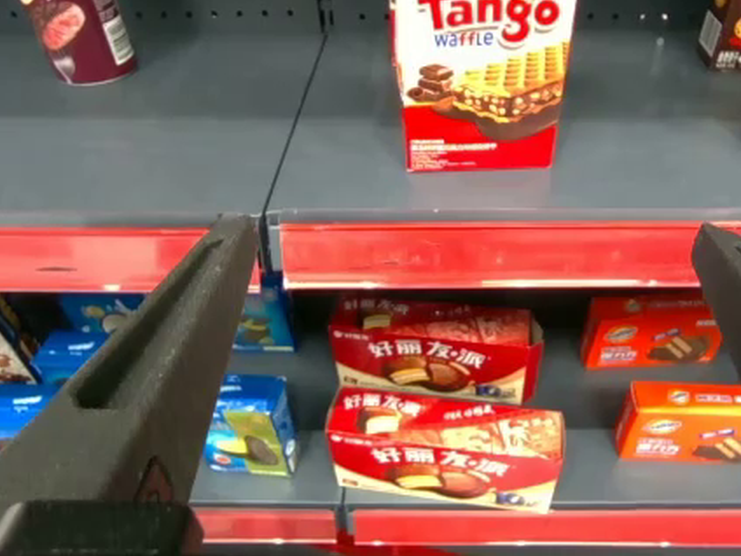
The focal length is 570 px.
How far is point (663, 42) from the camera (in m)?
0.525
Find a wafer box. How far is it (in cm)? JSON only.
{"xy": [483, 55], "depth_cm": 31.7}
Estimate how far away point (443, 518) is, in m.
0.570
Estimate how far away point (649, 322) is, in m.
0.645
